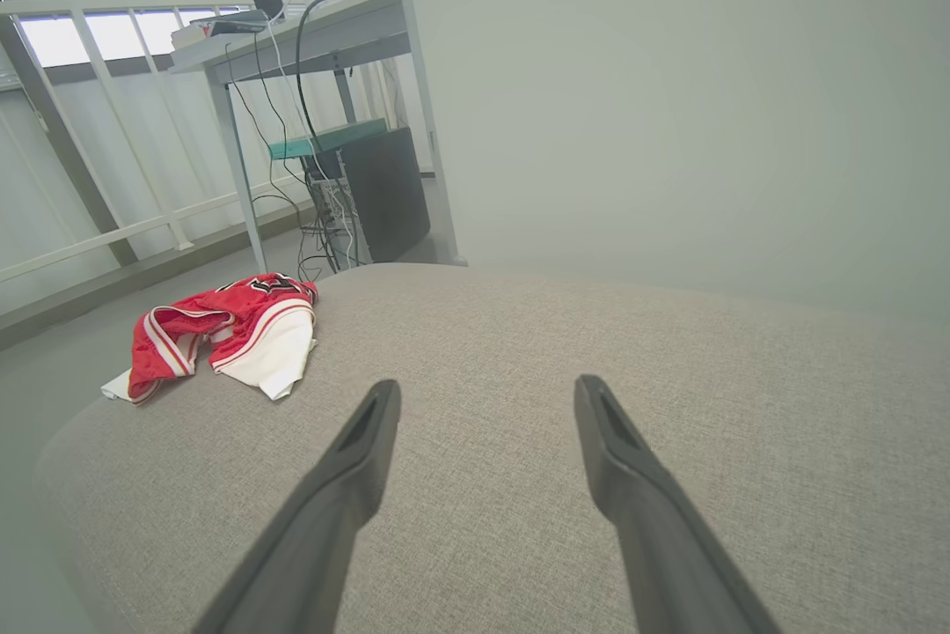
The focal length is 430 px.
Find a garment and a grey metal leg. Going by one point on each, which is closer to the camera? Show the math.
Garment: pixel (253, 315), depth ≈ 45.7 cm
Grey metal leg: pixel (222, 95), depth ≈ 130.0 cm
Depths: 45.7 < 130.0
Closer: garment
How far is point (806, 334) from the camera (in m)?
0.34
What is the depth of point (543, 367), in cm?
35.0
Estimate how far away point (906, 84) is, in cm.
47.5
